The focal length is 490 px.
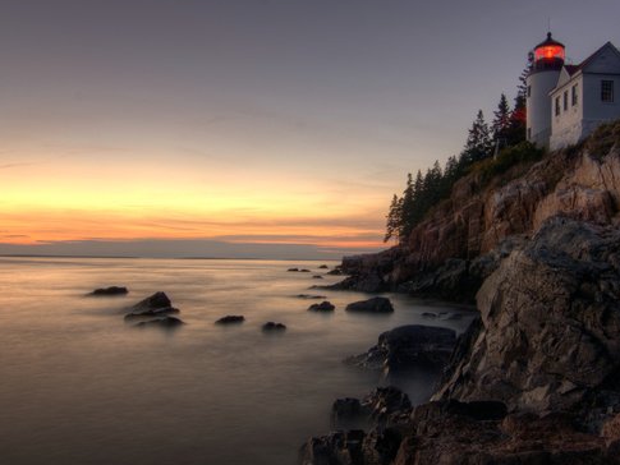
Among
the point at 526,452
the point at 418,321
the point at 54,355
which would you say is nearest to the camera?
the point at 526,452

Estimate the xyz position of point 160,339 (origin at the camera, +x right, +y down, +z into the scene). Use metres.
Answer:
(-6.44, 4.72, 22.90)

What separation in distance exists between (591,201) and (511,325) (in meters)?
21.4

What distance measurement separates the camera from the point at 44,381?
16.2m

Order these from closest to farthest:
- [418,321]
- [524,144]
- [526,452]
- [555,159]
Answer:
1. [526,452]
2. [418,321]
3. [555,159]
4. [524,144]

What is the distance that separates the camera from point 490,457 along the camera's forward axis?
4897 mm

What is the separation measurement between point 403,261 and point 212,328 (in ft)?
75.9

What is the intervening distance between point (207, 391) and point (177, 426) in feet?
9.23

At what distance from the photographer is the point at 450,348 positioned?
15456mm

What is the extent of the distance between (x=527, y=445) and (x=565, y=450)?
52cm

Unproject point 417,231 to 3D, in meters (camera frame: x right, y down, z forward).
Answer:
(10.25, -0.04, 45.60)

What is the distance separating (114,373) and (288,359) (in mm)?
5658

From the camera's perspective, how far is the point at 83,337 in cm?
2365

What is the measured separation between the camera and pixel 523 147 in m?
39.6

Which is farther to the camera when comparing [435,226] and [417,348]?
[435,226]

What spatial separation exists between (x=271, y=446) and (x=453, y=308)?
23.2 m

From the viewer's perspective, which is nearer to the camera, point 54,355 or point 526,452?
point 526,452

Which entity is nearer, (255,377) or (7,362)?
(255,377)

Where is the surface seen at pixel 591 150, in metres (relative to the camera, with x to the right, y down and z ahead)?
(17.97, -5.26, 29.29)

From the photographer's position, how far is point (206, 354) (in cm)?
1958

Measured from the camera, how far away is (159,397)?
46.4 ft

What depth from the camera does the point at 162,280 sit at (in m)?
71.9

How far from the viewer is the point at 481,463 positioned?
16.1 feet
